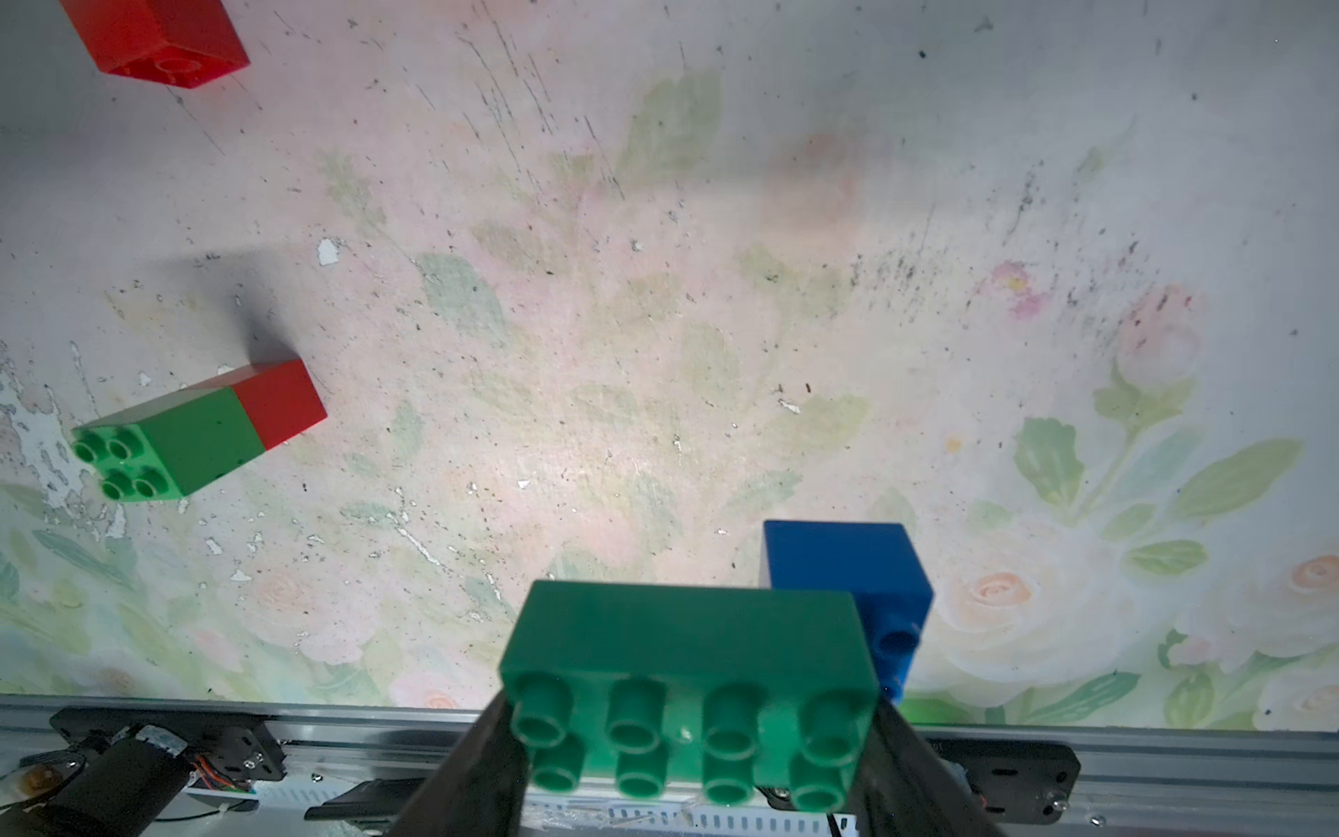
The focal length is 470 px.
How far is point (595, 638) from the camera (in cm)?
7.6
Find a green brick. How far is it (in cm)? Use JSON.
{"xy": [621, 681], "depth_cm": 7.3}
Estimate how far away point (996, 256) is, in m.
0.197
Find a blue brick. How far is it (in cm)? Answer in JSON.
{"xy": [862, 559], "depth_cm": 9.4}
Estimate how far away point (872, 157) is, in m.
0.187
